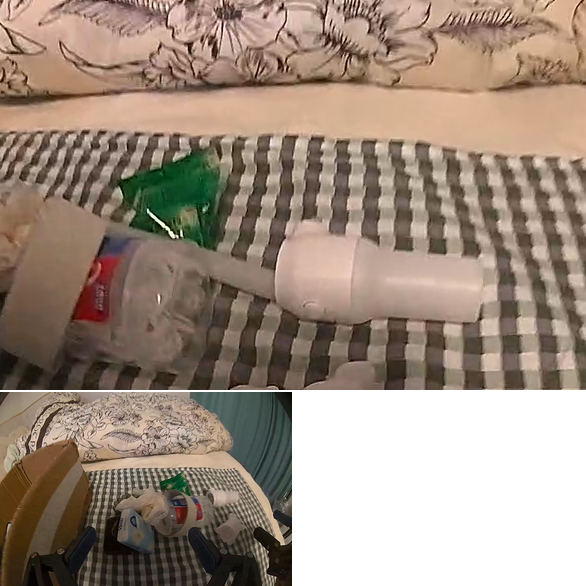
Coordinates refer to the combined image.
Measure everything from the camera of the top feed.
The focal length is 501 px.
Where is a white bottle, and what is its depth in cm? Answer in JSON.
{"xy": [379, 284], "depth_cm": 23.1}
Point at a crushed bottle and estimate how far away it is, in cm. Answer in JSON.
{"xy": [145, 304], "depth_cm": 19.8}
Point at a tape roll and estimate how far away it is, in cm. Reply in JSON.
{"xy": [48, 280], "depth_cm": 18.3}
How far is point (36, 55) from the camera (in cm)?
37.6
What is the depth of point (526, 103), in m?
0.426
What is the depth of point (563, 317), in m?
0.246
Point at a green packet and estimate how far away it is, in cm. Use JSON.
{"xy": [177, 195], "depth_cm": 27.6}
